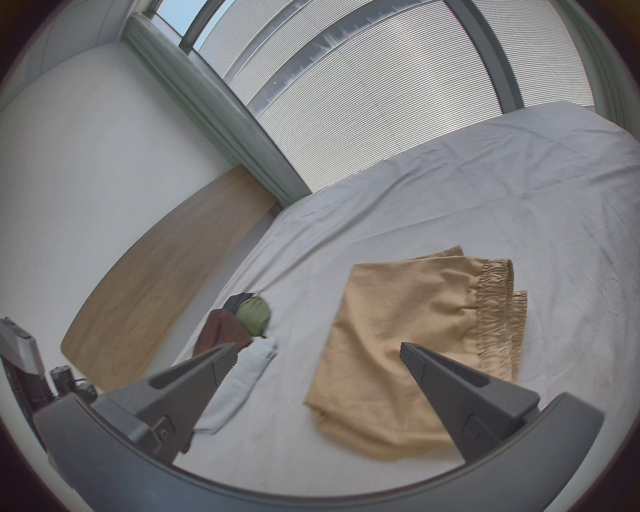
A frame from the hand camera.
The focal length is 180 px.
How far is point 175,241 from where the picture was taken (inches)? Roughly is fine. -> I'd estimate 29 in.
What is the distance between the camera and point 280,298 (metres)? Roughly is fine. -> About 0.47 m from the camera.
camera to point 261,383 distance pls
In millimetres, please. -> It's roughly 295 mm from the lens.
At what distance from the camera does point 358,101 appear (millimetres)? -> 763 mm from the camera.
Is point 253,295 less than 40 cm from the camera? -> No
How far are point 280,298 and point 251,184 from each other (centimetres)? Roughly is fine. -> About 101 cm apart.
